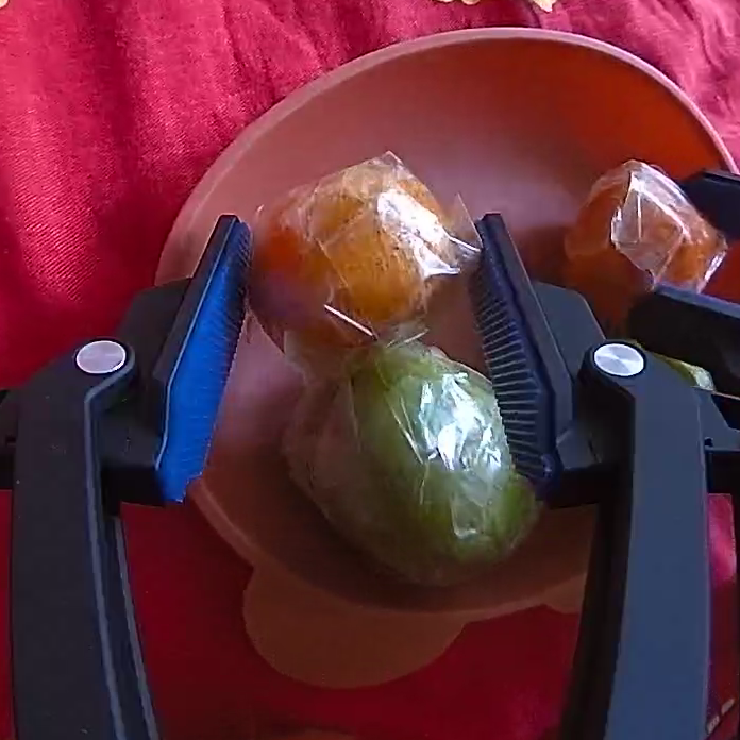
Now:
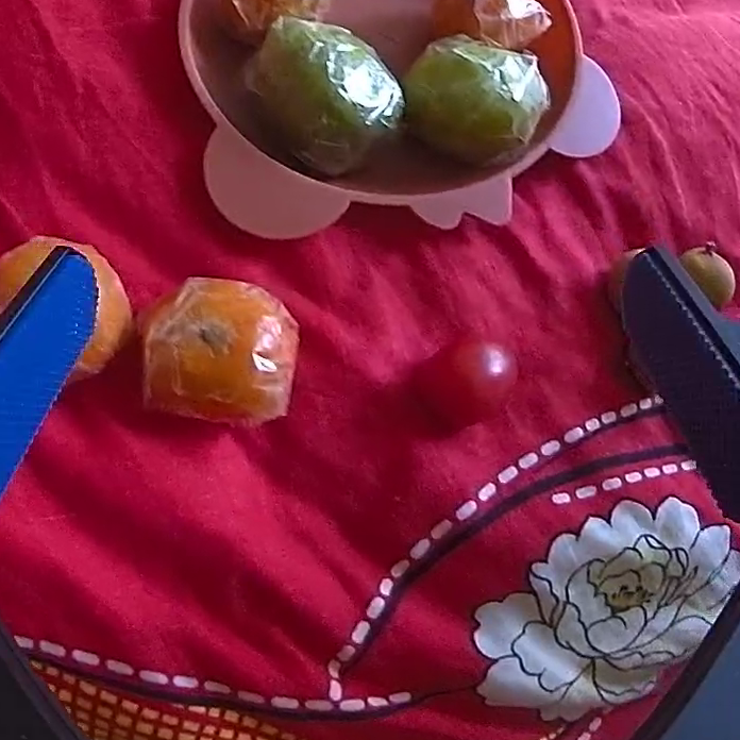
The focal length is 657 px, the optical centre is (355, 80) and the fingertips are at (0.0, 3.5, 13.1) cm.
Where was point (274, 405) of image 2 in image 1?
out of view
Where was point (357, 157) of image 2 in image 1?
[479, 570]
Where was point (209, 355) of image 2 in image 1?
out of view
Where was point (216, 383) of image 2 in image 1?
out of view
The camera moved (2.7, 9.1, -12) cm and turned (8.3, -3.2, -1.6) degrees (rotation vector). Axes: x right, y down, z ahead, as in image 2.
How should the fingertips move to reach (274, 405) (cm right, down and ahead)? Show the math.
In image 1: out of view, so can't triangulate
Depth ≈ 15.5 cm
Right of the camera ≈ -2.1 cm
Down from the camera ≈ 8.5 cm
Offset = (right, down, depth) − fingertips = (-2.1, 8.5, 15.5) − (0.0, 3.5, 13.1) = (-2.1, 5.0, 2.4) cm
Is that point where the fingertips would close? no
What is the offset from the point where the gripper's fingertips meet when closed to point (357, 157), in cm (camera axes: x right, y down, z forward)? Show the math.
In image 1: (479, 570)
Lens distortion: too large to triangulate
Depth ≈ 21.1 cm
Right of the camera = (x − centre x) × depth / focal length = (357 − 355) × 21.1 / 657 = 0.1 cm
Down from the camera = (y − centre y) × depth / focal length = (157 − 80) × 21.1 / 657 = 2.5 cm
Offset = (right, down, depth) − fingertips = (0.1, 2.5, 21.1) − (0.0, 3.5, 13.1) = (0.1, -1.0, 8.0) cm
Is that point where the fingertips would close? no
